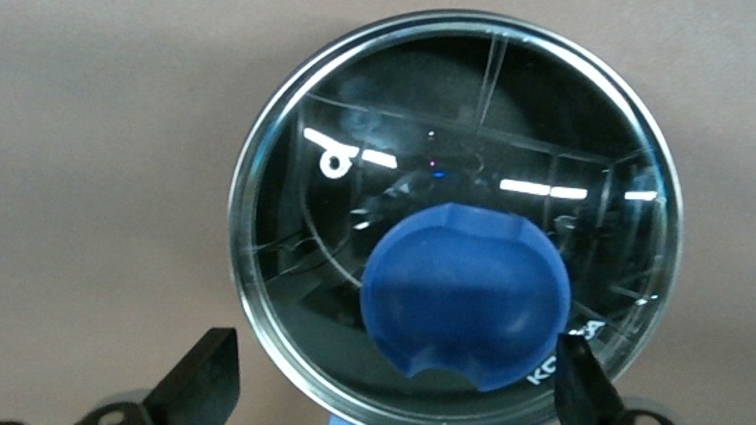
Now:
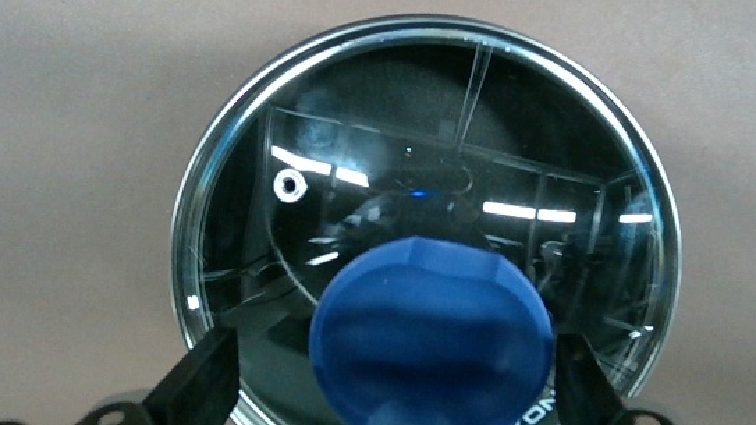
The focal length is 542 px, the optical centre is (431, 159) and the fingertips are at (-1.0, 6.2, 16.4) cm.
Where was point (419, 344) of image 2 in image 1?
[454, 297]
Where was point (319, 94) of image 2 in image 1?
[356, 82]
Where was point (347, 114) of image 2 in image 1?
[375, 102]
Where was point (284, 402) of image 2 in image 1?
[324, 359]
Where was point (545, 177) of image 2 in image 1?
[557, 158]
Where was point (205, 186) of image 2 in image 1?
[257, 168]
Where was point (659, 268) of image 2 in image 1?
[662, 239]
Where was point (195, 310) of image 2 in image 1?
[250, 277]
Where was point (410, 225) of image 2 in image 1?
[441, 196]
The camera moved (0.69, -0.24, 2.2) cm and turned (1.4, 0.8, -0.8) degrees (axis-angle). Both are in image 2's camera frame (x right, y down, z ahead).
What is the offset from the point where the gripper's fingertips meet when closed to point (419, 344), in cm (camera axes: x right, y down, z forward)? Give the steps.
Same point in image 1: (454, 297)
Lens distortion: small
With the camera's turn undone = (454, 297) rotated by (-1.4, -0.8, 0.8) degrees = (445, 311)
Disparity in y = 311 − 344 = -33 px
Pixels from centre = 311 − 159 = 152 px
Depth = (focal length × move down − pixels from centre × move ahead) ÷ disparity = (542 × (-0.24) − 152 × 2.2) ÷ (-33) = (-130.08 − 334.4) ÷ (-33) = -464.48 ÷ (-33) = 14.1 cm
Right of the camera = (x − centre x) × depth ÷ focal length = (419 − 431) × 14.1 ÷ 542 = -0.3 cm
Down from the camera = (y − centre y) × depth ÷ focal length = (344 − 159) × 14.1 ÷ 542 = 4.8 cm
Offset = (right, down, depth) − fingertips = (-0.3, 4.8, 14.1) − (-1.0, 6.2, 16.4) = (0.7, -1.4, -2.3) cm
If I closed now, would that point be between the fingertips? maybe
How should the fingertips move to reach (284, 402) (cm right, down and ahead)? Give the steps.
Same point in image 1: (324, 359)
Lens distortion: small
With the camera's turn undone = (324, 359) rotated by (-1.4, -0.8, 0.8) degrees = (312, 373)
Disparity in y = 373 − 402 = -29 px
Pixels from centre = 373 − 159 = 214 px
Depth = (focal length × move down − pixels from centre × move ahead) ÷ disparity = (542 × (-0.24) − 214 × 2.2) ÷ (-29) = (-130.08 − 470.8) ÷ (-29) = -600.88 ÷ (-29) = 20.7 cm
Right of the camera = (x − centre x) × depth ÷ focal length = (284 − 431) × 20.7 ÷ 542 = -5.6 cm
Down from the camera = (y − centre y) × depth ÷ focal length = (402 − 159) × 20.7 ÷ 542 = 9.3 cm
Offset = (right, down, depth) − fingertips = (-5.6, 9.3, 20.7) − (-1.0, 6.2, 16.4) = (-4.6, 3.1, 4.3) cm
If I closed now, would that point be between the fingertips? no
